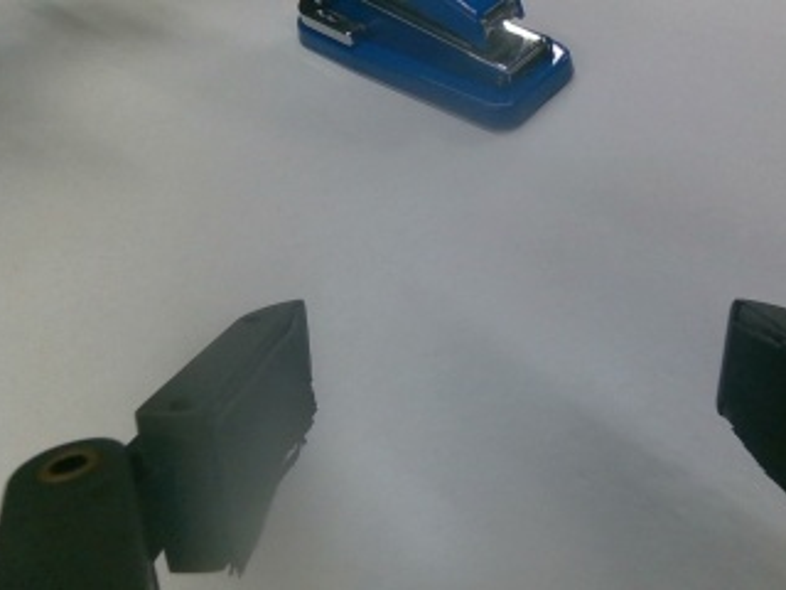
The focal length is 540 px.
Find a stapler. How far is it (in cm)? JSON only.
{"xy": [438, 47], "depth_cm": 21.1}
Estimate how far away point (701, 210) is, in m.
0.174
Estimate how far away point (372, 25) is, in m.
0.230
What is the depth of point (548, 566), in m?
0.123
